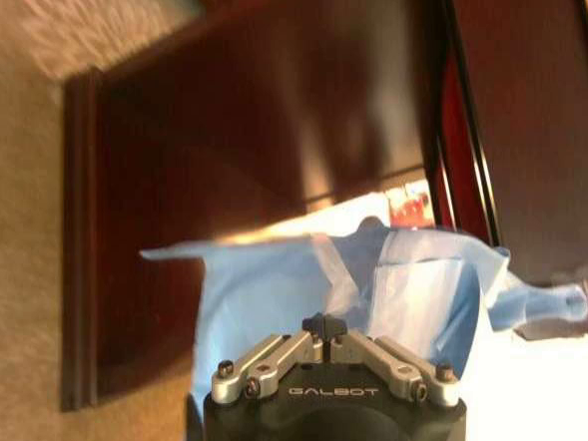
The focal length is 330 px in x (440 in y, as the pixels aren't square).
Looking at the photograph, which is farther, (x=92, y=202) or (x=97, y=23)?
(x=97, y=23)

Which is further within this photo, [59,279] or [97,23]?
[97,23]

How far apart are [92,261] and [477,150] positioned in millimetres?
591

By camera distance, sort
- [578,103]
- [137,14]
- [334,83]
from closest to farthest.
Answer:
[578,103], [334,83], [137,14]

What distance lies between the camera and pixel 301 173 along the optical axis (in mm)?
1117

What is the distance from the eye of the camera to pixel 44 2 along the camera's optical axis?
1.995 feet

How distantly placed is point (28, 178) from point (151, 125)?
231 mm

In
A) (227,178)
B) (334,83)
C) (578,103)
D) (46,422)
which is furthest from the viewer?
(227,178)

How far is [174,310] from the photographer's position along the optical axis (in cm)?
71.9

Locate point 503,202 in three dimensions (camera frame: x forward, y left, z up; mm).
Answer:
(360, -240, 16)

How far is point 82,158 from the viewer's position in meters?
0.578

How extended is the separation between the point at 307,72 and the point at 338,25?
0.360 ft

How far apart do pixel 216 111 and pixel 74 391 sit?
0.461 meters

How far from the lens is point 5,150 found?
1.680 feet

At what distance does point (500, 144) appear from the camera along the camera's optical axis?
1.204ft

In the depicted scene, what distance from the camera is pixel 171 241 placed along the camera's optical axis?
730 mm

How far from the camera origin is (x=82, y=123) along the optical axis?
0.587 metres

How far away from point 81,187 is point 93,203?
33mm

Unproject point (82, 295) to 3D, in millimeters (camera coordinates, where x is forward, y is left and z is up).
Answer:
(543, 345, -92)

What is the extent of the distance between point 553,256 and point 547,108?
0.413 feet

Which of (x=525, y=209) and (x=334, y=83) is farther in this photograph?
(x=334, y=83)

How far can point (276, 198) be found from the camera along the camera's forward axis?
4.233 feet

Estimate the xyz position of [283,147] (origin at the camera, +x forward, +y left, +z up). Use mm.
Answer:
(915, 29, 155)
